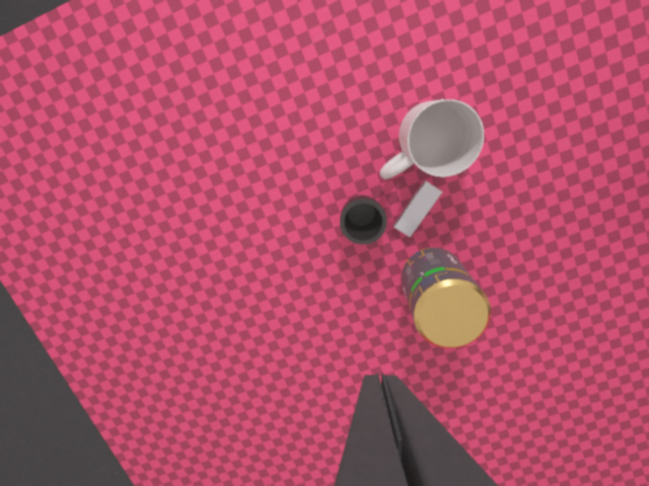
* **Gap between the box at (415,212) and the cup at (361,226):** 0.018 metres
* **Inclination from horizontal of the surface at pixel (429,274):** 90°
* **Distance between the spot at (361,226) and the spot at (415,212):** 0.063 metres
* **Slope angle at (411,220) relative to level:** 0°
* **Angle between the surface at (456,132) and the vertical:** 90°
